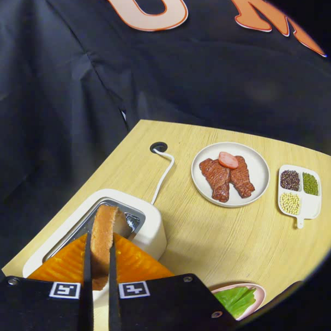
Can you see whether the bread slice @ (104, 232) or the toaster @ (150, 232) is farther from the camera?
the toaster
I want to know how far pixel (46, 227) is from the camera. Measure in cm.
36.9 cm
